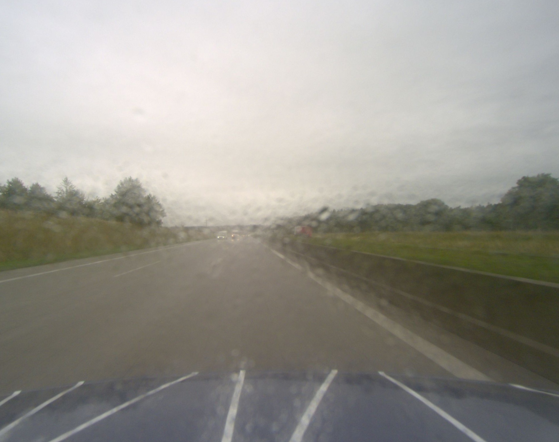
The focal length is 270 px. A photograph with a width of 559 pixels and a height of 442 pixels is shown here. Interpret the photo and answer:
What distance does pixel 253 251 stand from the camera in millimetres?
22025

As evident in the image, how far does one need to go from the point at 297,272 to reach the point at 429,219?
58929 mm

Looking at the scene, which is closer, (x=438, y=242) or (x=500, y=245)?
(x=500, y=245)

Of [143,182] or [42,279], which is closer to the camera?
[42,279]

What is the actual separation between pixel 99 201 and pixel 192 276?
68918 millimetres

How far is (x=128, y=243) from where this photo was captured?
108ft

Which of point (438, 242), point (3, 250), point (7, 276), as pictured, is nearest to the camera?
point (7, 276)

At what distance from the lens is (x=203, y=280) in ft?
30.2

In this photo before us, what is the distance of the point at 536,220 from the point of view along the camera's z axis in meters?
41.1

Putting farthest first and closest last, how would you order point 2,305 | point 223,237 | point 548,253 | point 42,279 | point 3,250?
point 223,237
point 548,253
point 3,250
point 42,279
point 2,305

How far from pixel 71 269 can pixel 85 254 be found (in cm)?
846

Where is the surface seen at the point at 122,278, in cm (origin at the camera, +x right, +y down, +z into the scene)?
(-614, 223, 963)

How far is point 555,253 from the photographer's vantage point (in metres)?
25.4

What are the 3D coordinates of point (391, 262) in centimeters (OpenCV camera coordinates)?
(259, 101, 688)

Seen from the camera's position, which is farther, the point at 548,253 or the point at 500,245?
the point at 500,245

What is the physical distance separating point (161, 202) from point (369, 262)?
6218cm

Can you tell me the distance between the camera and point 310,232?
7218cm

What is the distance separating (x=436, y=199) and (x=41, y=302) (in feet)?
222

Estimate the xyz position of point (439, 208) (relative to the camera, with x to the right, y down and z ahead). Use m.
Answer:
(31.93, -2.31, 60.88)

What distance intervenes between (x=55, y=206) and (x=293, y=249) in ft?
171

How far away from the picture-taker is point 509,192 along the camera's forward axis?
42.9 m

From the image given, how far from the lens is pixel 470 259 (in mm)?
7356

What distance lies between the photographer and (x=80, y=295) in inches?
272
